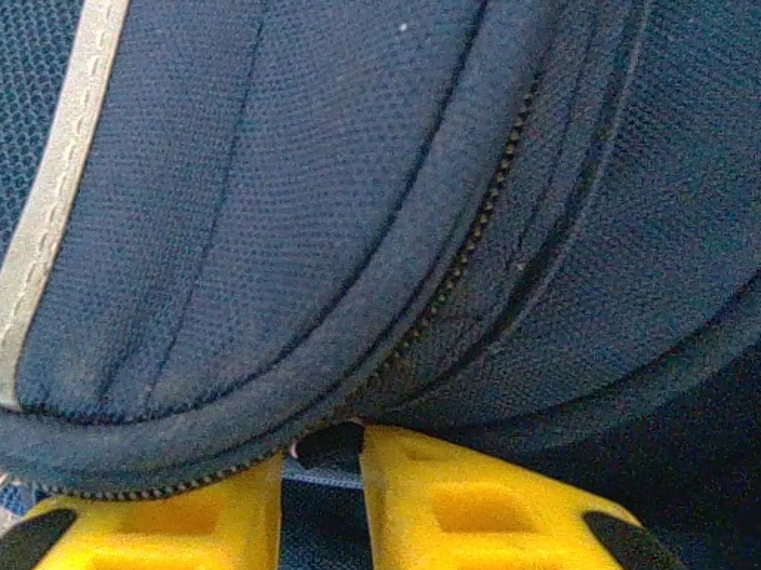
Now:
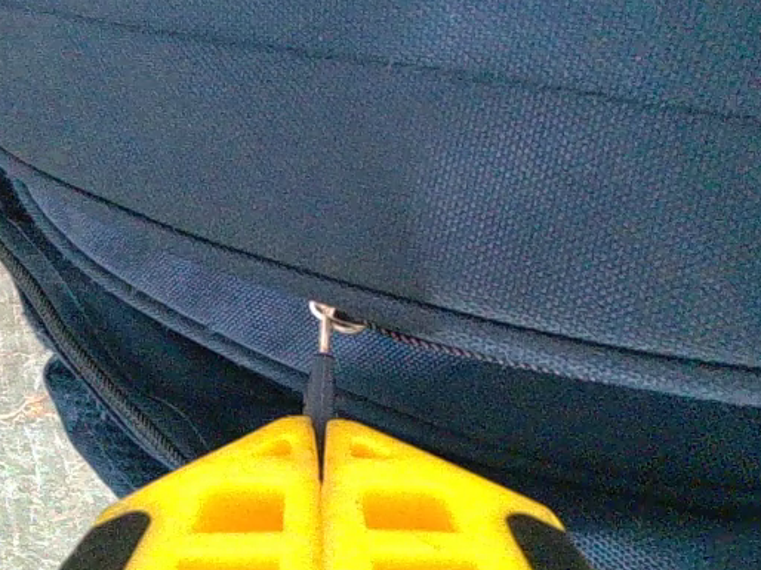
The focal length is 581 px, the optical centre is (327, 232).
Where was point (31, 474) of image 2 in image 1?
out of view
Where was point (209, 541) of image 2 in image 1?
on the gripper
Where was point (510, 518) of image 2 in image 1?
on the gripper
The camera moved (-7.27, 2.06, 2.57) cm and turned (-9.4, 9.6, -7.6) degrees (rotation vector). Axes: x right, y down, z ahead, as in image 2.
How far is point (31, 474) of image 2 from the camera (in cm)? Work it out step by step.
Same point in image 1: out of view, so can't triangulate
Estimated depth ≈ 26.1 cm
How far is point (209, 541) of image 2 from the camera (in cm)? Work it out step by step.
Same point in image 1: it moves with the camera, so can't triangulate
Estimated depth ≈ 5.9 cm
